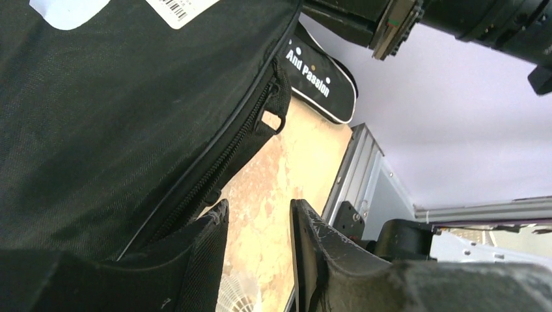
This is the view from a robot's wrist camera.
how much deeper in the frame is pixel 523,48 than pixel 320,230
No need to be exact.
66 mm
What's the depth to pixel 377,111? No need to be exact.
579 mm
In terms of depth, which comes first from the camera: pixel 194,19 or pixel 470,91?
Pixel 194,19
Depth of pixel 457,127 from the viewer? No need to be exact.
527 mm
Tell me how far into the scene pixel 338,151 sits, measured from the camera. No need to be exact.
528 mm
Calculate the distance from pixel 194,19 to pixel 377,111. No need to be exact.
502 mm
